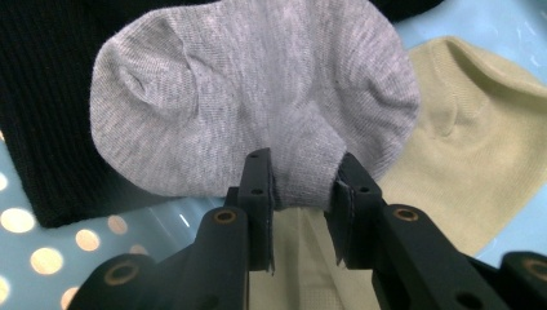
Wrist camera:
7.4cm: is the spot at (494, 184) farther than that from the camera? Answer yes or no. Yes
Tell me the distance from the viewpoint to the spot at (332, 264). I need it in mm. About 112mm
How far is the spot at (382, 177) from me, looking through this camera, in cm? About 10.3cm
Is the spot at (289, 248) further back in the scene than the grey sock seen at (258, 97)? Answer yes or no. Yes
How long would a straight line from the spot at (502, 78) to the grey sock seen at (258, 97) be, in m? About 0.091m
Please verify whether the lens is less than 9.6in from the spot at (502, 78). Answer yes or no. Yes
